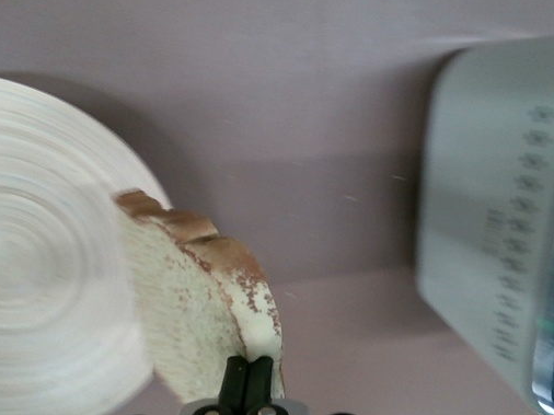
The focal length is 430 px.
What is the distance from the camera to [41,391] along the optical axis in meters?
0.377

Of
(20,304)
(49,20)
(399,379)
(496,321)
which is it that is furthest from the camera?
(399,379)

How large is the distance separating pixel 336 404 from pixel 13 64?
0.443 metres

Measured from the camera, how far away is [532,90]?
24.6 cm

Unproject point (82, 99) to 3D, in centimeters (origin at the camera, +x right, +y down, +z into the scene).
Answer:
(-15.5, -8.6, 33.9)

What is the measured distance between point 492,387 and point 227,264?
470 mm

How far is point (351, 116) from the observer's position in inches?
14.62

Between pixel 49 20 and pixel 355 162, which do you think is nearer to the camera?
pixel 49 20

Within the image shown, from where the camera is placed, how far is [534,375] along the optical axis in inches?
10.10

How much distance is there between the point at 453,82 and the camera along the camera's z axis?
13.10 inches

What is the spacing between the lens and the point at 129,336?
0.372 meters

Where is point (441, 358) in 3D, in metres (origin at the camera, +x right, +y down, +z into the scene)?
(0.183, 0.168, 0.462)

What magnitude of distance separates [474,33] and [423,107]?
74 mm

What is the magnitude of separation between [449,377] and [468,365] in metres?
0.025

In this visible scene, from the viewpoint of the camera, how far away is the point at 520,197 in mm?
254

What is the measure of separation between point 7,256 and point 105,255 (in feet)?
0.272

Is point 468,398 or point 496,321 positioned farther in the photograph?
point 468,398

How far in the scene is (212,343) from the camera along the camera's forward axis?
0.531 feet

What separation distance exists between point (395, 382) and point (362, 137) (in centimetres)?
27.7

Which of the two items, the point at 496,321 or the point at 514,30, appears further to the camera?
the point at 514,30

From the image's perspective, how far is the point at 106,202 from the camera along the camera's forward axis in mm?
340

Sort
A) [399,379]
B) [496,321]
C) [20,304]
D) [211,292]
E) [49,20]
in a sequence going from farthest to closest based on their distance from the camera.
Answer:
[399,379]
[20,304]
[49,20]
[496,321]
[211,292]

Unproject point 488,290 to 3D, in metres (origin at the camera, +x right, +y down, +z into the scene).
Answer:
(0.147, 0.058, 0.289)
